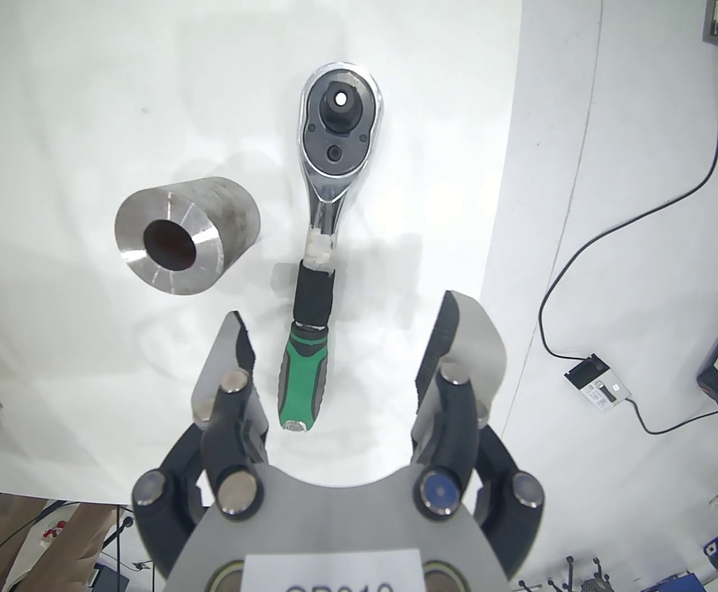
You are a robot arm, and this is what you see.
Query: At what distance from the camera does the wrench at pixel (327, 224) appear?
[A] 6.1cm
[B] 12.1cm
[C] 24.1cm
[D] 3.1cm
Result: B
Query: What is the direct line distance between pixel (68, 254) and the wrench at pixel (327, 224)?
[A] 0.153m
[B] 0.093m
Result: A
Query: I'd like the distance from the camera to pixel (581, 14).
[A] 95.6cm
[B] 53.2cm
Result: B
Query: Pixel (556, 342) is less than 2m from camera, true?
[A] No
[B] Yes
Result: B
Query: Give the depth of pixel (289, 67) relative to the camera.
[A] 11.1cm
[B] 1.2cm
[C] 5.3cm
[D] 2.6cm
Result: A
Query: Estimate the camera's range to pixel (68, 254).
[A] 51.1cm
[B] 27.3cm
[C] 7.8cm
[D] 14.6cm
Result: D
